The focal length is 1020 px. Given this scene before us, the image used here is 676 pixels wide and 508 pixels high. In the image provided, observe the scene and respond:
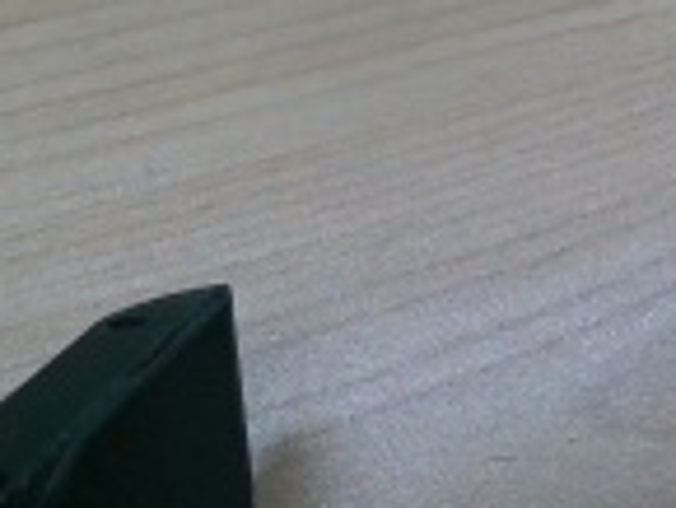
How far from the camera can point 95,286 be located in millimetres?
123

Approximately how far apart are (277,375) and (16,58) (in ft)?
0.194

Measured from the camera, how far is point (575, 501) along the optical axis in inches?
3.92

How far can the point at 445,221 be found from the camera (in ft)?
0.390

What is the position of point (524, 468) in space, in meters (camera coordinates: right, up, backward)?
(0.019, -0.022, -0.103)

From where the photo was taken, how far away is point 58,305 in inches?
4.81

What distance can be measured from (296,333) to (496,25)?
0.162 ft

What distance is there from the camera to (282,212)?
0.405ft

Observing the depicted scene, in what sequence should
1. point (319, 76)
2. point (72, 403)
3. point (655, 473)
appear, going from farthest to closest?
point (319, 76) > point (655, 473) > point (72, 403)

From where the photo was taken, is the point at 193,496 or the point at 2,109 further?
the point at 2,109

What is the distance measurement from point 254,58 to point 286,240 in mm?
28

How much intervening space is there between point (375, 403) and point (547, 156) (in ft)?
0.122

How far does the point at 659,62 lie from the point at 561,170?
0.021 meters

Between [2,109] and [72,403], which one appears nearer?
[72,403]

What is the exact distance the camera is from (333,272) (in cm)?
11.8

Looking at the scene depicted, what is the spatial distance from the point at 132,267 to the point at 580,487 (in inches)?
2.24

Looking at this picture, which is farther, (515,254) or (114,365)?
(515,254)

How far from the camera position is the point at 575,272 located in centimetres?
11.3

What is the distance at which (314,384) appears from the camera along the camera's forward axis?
0.112 metres

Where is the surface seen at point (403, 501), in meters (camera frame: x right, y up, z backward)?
(0.007, -0.025, -0.103)

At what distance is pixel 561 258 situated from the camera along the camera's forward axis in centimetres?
11.4

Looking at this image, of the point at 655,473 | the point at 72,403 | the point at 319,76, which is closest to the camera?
the point at 72,403

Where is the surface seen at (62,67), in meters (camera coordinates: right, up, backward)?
(-0.034, 0.024, -0.140)
